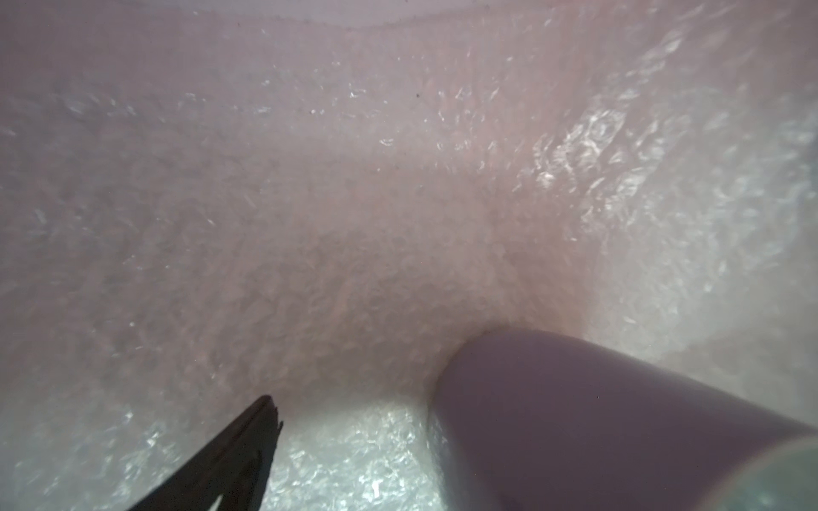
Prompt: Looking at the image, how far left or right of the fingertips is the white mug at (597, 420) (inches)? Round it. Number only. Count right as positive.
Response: +2

